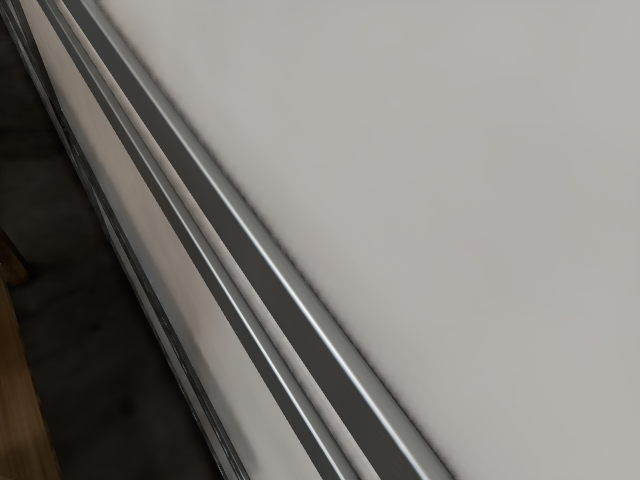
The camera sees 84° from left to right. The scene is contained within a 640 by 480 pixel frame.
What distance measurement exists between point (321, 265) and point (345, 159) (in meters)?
0.04

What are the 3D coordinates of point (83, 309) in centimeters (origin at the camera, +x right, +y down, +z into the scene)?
(-75.5, 22.2, 113.4)

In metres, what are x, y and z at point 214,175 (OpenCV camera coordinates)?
(-0.044, -0.027, 0.149)

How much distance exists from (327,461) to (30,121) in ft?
6.70

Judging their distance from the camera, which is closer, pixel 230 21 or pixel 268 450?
pixel 230 21

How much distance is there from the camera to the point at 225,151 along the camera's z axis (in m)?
0.14

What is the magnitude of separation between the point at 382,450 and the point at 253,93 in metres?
0.12

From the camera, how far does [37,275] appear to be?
3.842ft

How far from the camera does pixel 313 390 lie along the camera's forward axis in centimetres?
16.1

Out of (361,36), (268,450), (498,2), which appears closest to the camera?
(498,2)

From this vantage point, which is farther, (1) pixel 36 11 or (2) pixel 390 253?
(1) pixel 36 11

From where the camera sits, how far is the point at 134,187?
0.38 metres

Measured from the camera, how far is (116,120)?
0.27 meters

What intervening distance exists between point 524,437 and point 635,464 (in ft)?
0.06

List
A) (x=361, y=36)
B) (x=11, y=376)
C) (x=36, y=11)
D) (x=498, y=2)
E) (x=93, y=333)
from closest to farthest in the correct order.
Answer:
1. (x=498, y=2)
2. (x=361, y=36)
3. (x=36, y=11)
4. (x=11, y=376)
5. (x=93, y=333)

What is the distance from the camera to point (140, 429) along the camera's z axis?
968 millimetres

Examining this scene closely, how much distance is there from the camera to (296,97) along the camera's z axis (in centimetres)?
9.2

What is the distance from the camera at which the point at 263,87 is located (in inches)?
4.04

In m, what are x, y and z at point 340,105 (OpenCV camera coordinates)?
(0.005, -0.030, 0.080)

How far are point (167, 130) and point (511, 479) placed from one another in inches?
7.10

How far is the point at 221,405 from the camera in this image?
1.500ft

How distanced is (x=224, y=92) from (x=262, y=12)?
39mm

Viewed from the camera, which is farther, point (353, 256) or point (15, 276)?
point (15, 276)
